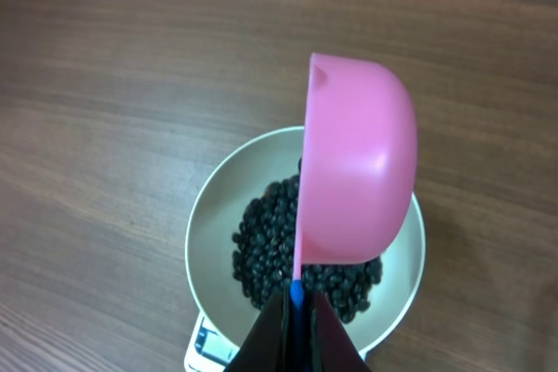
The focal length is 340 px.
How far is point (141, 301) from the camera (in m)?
0.35
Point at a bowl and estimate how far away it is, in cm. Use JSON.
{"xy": [262, 161], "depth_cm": 27.5}
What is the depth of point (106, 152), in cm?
41.4
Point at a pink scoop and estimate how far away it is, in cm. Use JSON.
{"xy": [361, 133], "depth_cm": 8.8}
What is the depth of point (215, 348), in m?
0.30
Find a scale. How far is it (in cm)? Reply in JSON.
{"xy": [210, 354], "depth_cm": 30.0}
